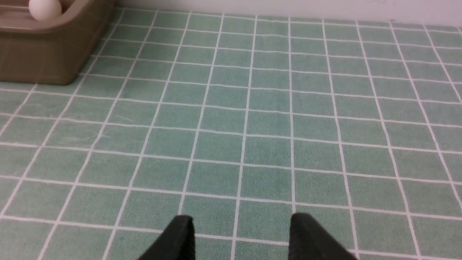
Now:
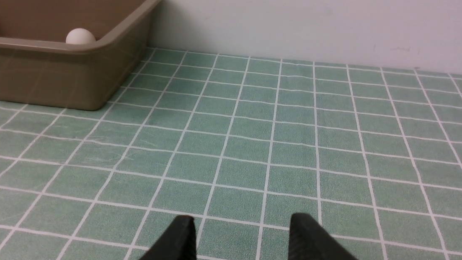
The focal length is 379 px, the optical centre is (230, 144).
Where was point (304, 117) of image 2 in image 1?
[279, 81]
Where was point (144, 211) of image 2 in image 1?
[125, 191]
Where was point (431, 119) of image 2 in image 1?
[403, 77]
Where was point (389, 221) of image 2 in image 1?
[358, 186]
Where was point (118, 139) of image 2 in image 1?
[93, 116]
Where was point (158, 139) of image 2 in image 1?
[134, 113]
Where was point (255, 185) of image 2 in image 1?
[232, 157]
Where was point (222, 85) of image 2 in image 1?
[196, 49]
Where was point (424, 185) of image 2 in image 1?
[392, 148]
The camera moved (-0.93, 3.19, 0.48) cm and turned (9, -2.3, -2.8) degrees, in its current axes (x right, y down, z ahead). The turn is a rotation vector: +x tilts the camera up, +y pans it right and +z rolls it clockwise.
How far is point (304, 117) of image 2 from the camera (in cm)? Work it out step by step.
Match in image 1: (279, 81)
Lens distortion: small
Corrected for the turn = (279, 81) rotated by (-9, 2.3, 2.8) degrees = (295, 144)
Parallax in y = 144 - 117 = 27 px
Pixels from centre = 144 - 144 = 0 px
Depth = (focal length × move down - pixels from centre × move ahead) / parallax = (379 × 3.19 - 0 × 0.48) / 27 = (1209.01 - 0) / 27 = 1209.01 / 27 = 44.8 cm
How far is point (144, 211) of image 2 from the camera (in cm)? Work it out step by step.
Match in image 1: (125, 191)
Lens distortion: small
Corrected for the turn = (125, 191) rotated by (-9, 2.3, 2.8) degrees = (135, 247)
Parallax in y = 247 - 211 = 36 px
Pixels from centre = 247 - 144 = 103 px
Depth = (focal length × move down - pixels from centre × move ahead) / parallax = (379 × 3.19 - 103 × 0.48) / 36 = (1209.01 - 49.44) / 36 = 1159.57 / 36 = 32.2 cm
